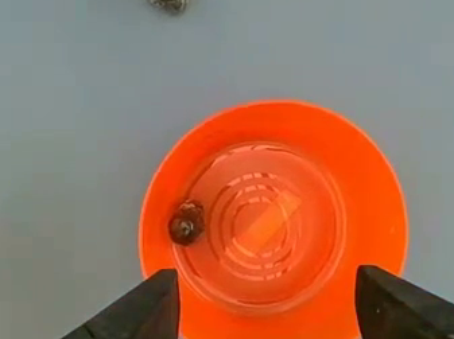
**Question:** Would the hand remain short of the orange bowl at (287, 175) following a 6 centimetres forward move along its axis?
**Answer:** Yep.

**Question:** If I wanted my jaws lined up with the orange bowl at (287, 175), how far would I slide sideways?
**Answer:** Right 2.2 centimetres.

